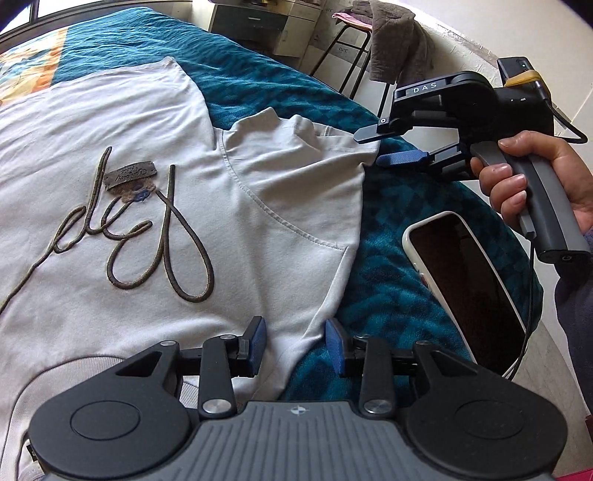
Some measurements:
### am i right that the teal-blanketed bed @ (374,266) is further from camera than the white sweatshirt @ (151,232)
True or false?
true

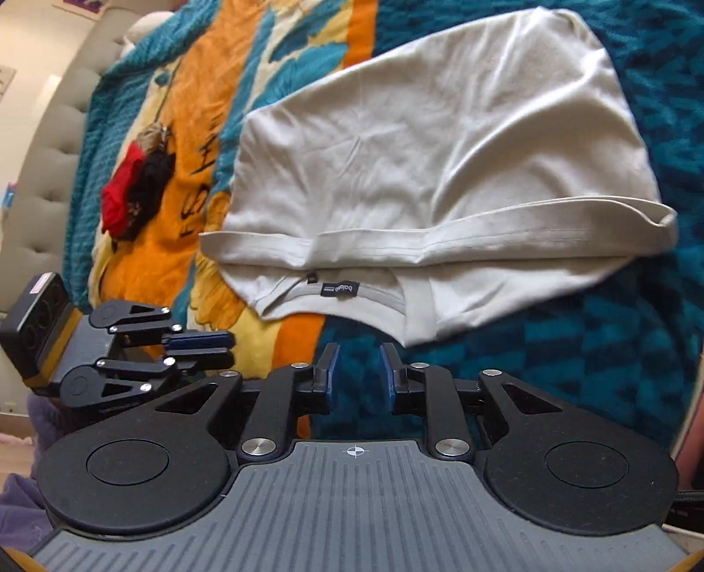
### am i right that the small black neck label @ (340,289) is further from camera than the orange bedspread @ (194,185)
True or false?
false

